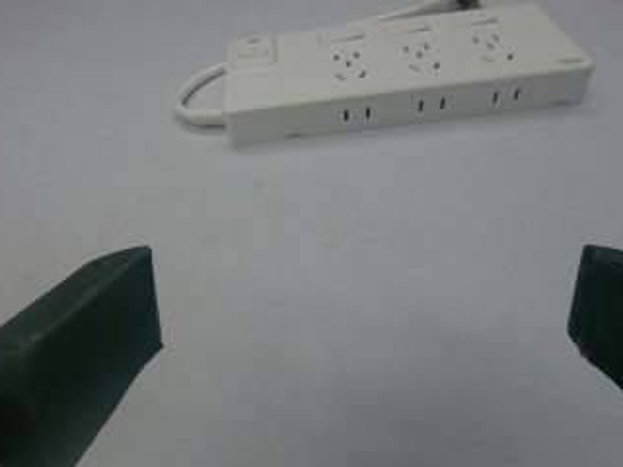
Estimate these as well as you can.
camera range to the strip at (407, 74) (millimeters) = 243
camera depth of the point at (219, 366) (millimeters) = 163
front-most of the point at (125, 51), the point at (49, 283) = point at (49, 283)
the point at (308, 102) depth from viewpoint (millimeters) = 236
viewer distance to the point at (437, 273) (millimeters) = 181
